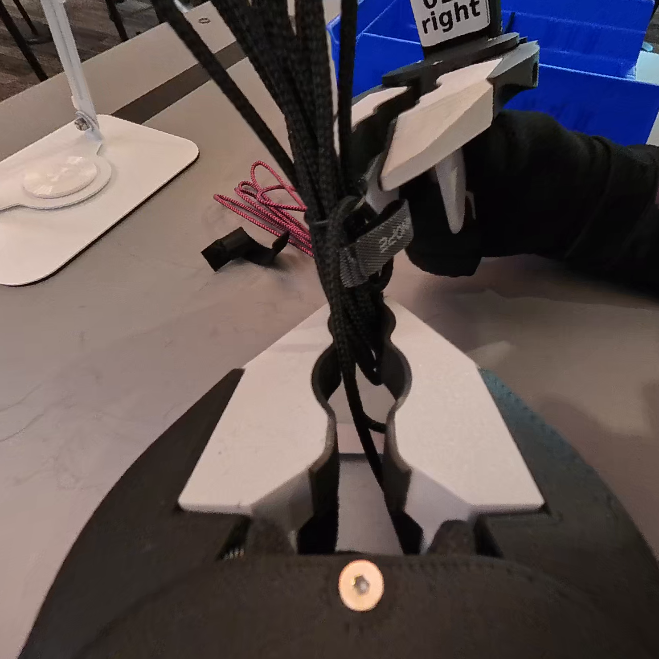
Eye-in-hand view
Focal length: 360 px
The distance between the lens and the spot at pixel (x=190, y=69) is 20.5 inches.
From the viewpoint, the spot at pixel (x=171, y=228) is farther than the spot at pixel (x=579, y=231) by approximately 3.6 inches.
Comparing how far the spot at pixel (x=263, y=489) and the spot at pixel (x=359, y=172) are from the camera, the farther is the spot at pixel (x=359, y=172).
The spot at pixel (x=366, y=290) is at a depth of 4.6 inches.
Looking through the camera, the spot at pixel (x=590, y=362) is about 9.5 inches away.
